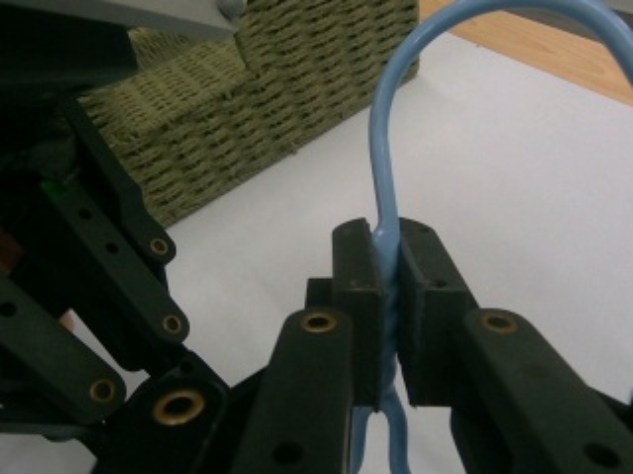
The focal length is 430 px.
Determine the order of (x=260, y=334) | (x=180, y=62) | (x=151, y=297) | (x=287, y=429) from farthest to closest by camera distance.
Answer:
(x=180, y=62), (x=260, y=334), (x=151, y=297), (x=287, y=429)

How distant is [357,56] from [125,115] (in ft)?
0.55

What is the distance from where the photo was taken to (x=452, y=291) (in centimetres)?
7.6

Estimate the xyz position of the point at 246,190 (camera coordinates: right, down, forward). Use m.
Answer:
(-0.050, -0.034, 0.315)

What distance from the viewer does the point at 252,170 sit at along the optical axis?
0.32 metres

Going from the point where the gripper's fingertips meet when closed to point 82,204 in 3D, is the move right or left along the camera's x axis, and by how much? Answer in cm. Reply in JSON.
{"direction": "left", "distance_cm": 8.1}

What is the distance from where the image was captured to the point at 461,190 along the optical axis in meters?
0.28

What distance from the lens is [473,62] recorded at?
0.36m

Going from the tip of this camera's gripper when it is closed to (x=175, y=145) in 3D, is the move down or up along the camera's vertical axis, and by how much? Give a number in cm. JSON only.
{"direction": "up", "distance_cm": 6.5}

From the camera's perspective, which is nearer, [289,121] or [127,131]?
[127,131]

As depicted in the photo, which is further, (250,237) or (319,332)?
(250,237)

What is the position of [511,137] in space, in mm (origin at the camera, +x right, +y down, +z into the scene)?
(141, -72, 302)

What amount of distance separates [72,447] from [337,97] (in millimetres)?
275

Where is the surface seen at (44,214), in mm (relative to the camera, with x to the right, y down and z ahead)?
(-74, -6, 121)

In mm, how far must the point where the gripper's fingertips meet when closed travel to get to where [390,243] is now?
12

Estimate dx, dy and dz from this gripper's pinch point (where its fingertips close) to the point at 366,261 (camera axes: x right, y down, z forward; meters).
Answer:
(-0.004, -0.001, -0.023)

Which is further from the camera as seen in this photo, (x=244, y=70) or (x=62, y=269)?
(x=244, y=70)

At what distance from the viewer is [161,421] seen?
5.4 cm

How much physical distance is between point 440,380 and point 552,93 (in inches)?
12.75

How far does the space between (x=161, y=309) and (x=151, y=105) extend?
320 mm

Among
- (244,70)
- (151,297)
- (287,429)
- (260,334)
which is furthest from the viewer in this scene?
(244,70)

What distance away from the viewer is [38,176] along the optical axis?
0.394 ft

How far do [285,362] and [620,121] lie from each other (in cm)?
33.5

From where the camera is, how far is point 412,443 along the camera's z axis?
0.19 m

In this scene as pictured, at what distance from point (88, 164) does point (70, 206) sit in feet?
0.06

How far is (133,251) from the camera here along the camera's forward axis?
0.420 feet

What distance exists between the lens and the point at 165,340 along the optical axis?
0.12 meters
